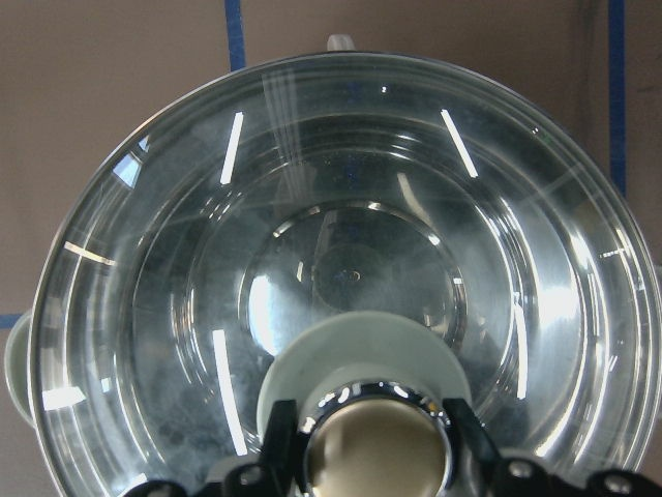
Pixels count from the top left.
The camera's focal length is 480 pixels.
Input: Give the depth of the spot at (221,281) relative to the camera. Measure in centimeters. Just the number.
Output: 24.9
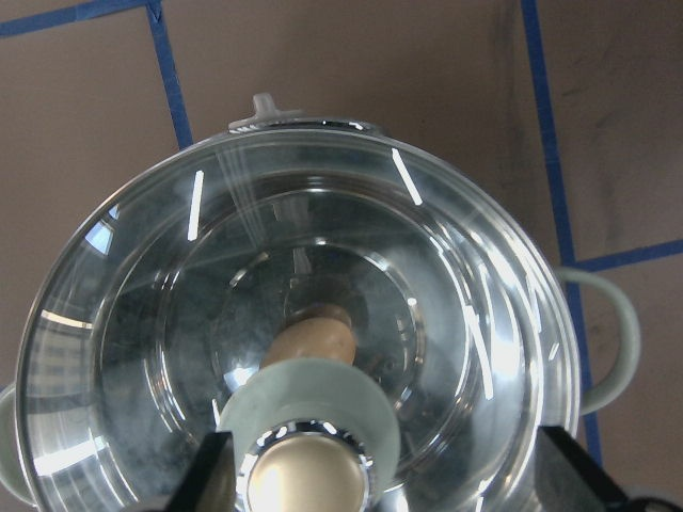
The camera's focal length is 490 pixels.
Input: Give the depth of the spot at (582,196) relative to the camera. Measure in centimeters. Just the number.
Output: 33.8
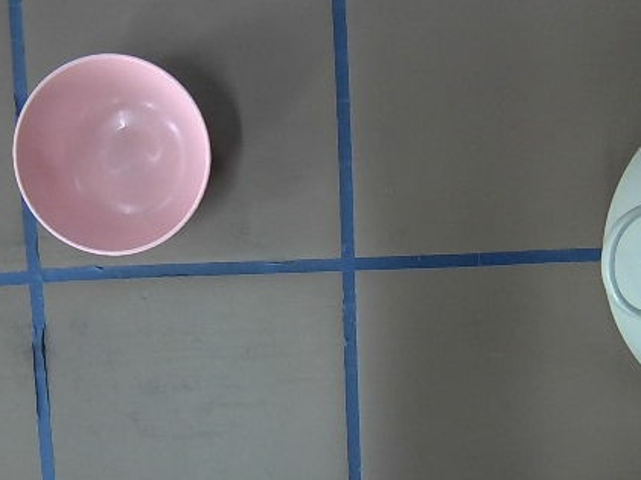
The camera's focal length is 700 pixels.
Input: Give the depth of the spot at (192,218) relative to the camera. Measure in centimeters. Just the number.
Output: 53.6
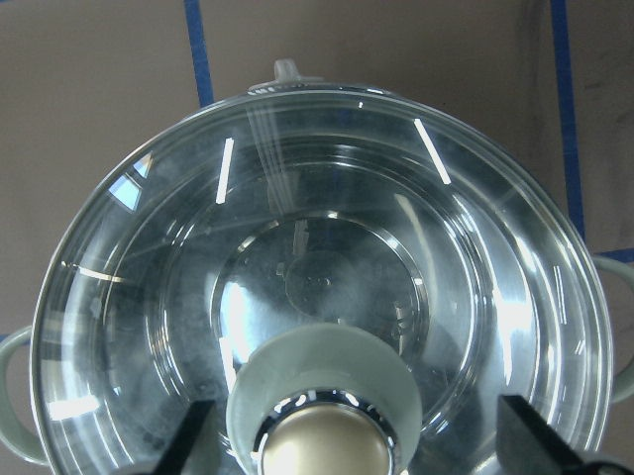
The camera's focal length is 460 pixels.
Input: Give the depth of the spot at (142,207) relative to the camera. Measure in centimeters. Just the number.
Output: 19.5
